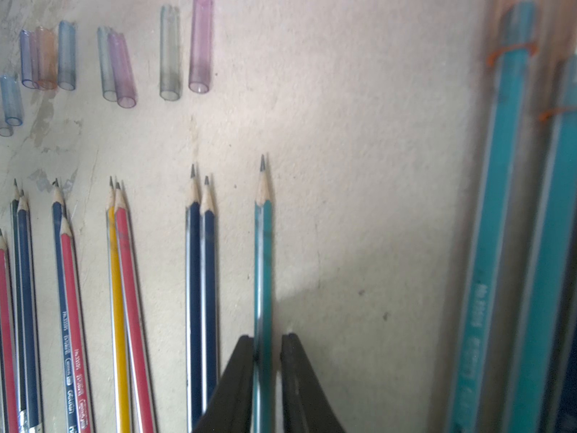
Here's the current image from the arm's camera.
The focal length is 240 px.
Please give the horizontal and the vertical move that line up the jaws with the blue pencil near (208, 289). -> 1.1 inches to the left / 0.3 inches up.
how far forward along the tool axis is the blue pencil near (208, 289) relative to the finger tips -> 0.9 inches.
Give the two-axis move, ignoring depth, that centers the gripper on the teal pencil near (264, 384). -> 0.1 inches to the left / 0.6 inches down.
